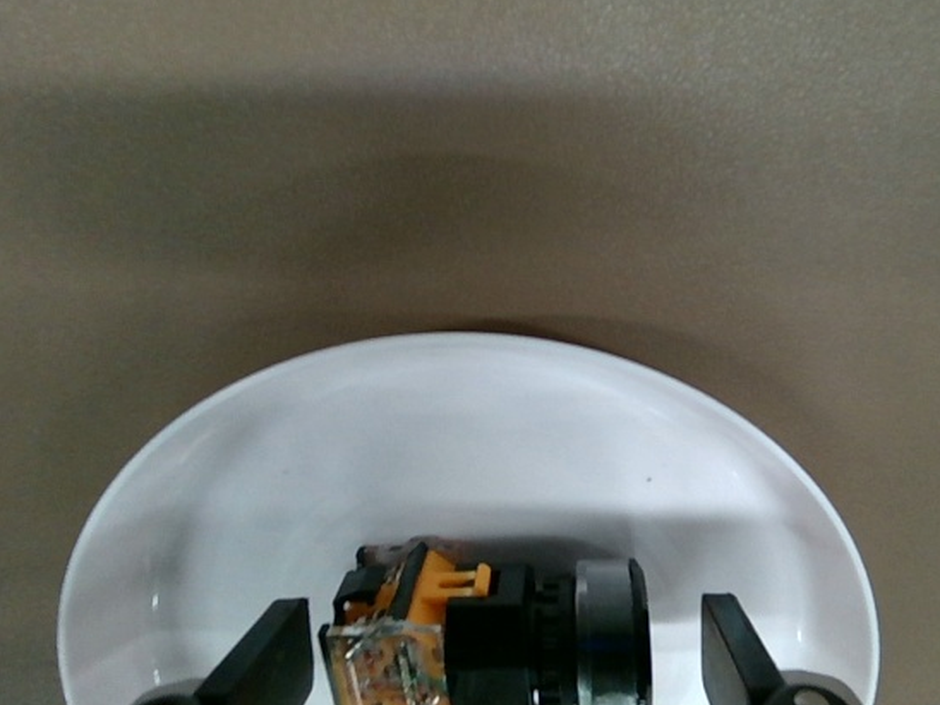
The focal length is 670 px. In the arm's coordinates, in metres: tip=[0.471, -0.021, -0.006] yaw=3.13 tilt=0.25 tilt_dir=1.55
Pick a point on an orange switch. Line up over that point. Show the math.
Orange switch: at (486, 649)
Spot straight below the gripper: (505, 608)
Offset right in the picture ≈ -0.002 m
Offset up in the picture ≈ 0.014 m, ignoring height (the point only appears below the landing spot because of the viewpoint)
Picture right, in the arm's axes = (cos(yaw), sin(yaw)) = (cos(3.13), sin(3.13)) = (-1.000, 0.012)
Picture up, in the arm's axes = (-sin(yaw), cos(yaw)) = (-0.012, -1.000)
Move = offset right * picture right + offset up * picture up = -0.002 * (-1.000, 0.012) + 0.014 * (-0.012, -1.000) = (0.002, -0.014) m
Goal = tip + move = (0.471, -0.021) + (0.002, -0.014) = (0.473, -0.035) m
Length of the move = sqrt(0.002^2 + (-0.014)^2) = 0.014 m
Lined up already (within 0.02 m)? 0.014 < 0.02, so yes
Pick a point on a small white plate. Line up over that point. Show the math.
Small white plate: at (462, 398)
Spot straight below the gripper: (505, 608)
Offset right in the picture ≈ -0.007 m
Offset up in the picture ≈ 0.058 m
Picture right, in the arm's axes = (cos(yaw), sin(yaw)) = (cos(3.13), sin(3.13)) = (-1.000, 0.012)
Picture up, in the arm's axes = (-sin(yaw), cos(yaw)) = (-0.012, -1.000)
Move = offset right * picture right + offset up * picture up = -0.007 * (-1.000, 0.012) + 0.058 * (-0.012, -1.000) = (0.006, -0.058) m
Goal = tip + move = (0.471, -0.021) + (0.006, -0.058) = (0.477, -0.079) m
Length of the move = sqrt(0.006^2 + (-0.058)^2) = 0.058 m
Lined up already (within 0.02 m)? 0.058 >= 0.02, so no
